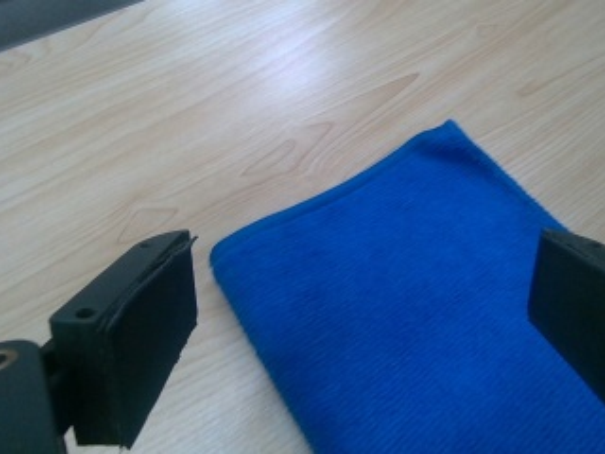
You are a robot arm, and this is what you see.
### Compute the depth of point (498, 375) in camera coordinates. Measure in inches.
6.2

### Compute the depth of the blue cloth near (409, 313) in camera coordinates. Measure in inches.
6.8

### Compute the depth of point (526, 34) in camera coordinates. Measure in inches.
11.0

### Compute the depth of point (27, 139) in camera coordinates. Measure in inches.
9.2

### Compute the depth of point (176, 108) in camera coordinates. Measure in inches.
9.7

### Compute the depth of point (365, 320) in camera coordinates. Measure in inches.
6.7

